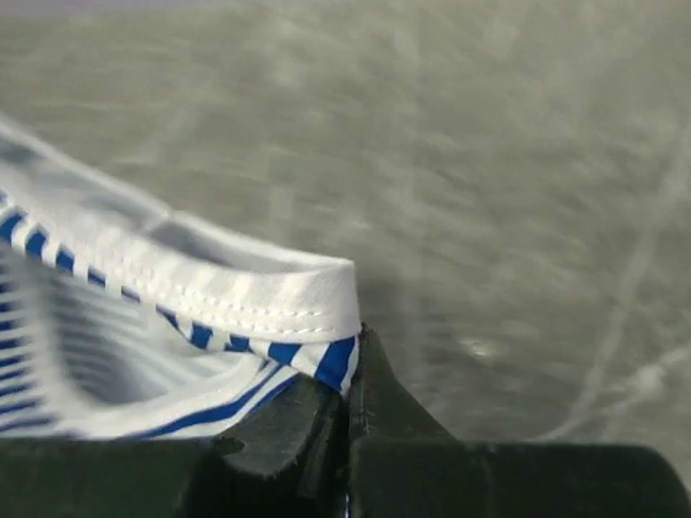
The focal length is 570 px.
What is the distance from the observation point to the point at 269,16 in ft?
1.651

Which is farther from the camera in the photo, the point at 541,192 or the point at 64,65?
the point at 64,65

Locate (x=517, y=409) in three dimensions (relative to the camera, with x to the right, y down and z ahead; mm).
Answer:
(107, 93, 344)

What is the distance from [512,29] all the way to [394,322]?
0.229m

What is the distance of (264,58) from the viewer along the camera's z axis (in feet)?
1.620

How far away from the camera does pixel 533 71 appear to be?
1.294ft

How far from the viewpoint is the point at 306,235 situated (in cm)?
43.3

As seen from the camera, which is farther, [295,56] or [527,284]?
[295,56]

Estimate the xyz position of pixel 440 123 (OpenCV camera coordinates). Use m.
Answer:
(0.070, -0.099, 0.412)

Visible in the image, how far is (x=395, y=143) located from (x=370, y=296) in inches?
4.57

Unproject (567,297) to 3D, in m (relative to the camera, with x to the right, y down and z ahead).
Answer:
(0.140, 0.024, 0.349)

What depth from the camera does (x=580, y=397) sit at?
332 mm

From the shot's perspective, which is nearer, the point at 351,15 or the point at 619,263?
the point at 619,263

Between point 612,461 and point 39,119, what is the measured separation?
665 millimetres

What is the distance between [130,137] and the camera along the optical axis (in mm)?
533

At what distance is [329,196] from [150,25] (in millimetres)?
281

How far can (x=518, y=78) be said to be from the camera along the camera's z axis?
397 mm

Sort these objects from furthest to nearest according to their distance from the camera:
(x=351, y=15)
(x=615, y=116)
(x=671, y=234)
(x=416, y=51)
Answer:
(x=351, y=15)
(x=416, y=51)
(x=615, y=116)
(x=671, y=234)

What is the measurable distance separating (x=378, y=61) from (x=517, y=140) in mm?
133

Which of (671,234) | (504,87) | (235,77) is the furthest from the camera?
(235,77)

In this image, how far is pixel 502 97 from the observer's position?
15.70 inches

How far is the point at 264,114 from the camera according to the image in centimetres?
47.8

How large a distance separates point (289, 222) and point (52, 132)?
29.9 cm
